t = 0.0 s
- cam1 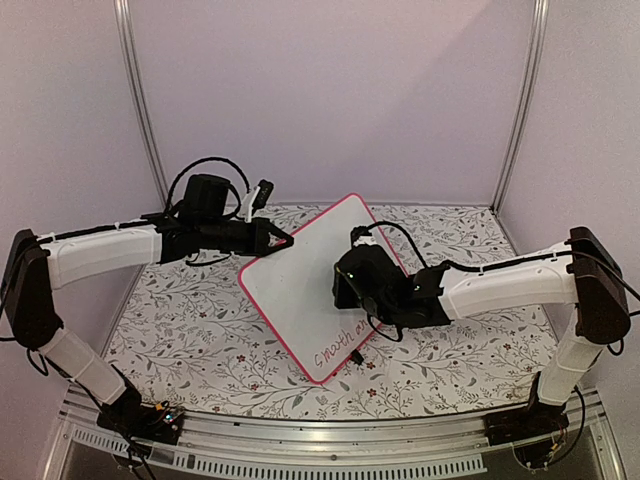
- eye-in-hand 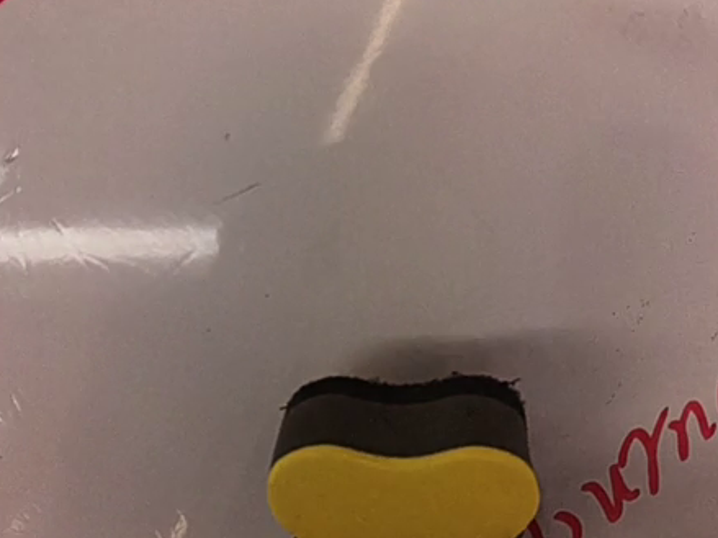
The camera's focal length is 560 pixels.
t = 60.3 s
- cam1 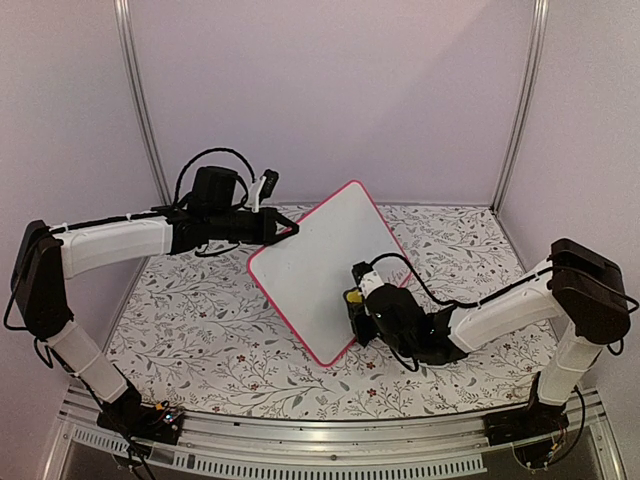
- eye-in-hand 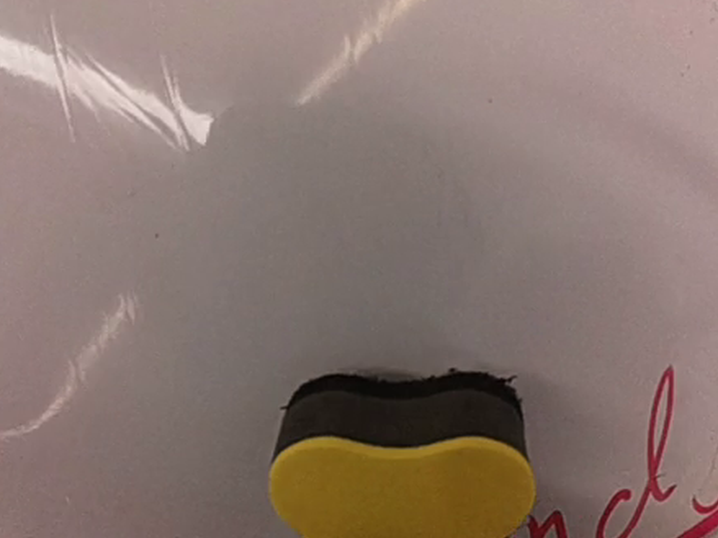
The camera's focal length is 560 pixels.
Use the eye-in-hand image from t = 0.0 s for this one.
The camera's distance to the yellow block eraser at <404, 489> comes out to 70 millimeters.
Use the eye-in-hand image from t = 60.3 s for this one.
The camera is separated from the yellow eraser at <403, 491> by 71 millimeters.
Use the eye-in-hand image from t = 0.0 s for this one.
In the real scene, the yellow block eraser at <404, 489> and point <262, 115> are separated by 69 millimeters, point to point.
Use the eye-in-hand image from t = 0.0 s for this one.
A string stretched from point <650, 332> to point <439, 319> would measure 53 millimeters.
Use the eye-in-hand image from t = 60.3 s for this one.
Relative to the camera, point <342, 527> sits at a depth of 74 millimeters.
